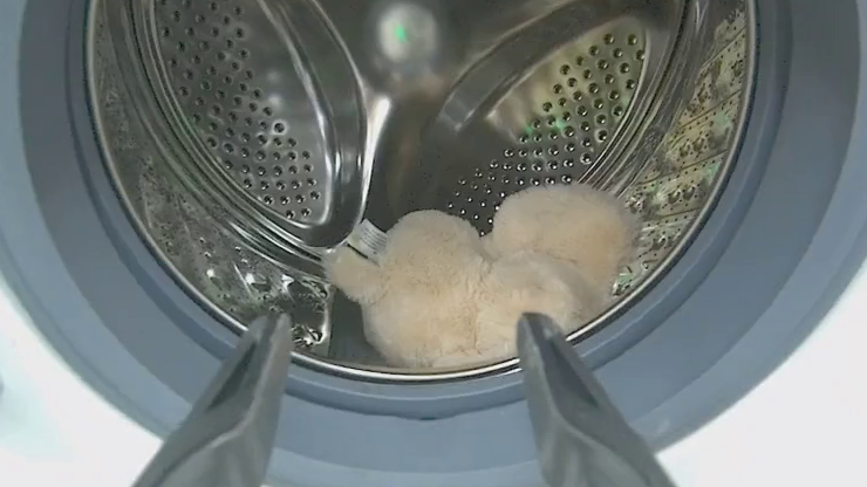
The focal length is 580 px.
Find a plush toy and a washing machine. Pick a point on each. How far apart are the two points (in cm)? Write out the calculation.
Plush toy: at (446, 287), depth ≈ 45.3 cm
Washing machine: at (56, 105), depth ≈ 22.0 cm
Offset across the image ≈ 17.7 cm
Depth offset = 45.3 − 22.0 = 23.3 cm
Distance = √(offset across the image² + depth offset²) = √(17.7² + 23.3²) = 29.3 cm
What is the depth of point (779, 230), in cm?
24.1
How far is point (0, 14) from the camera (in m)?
0.171
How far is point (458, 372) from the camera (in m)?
0.369
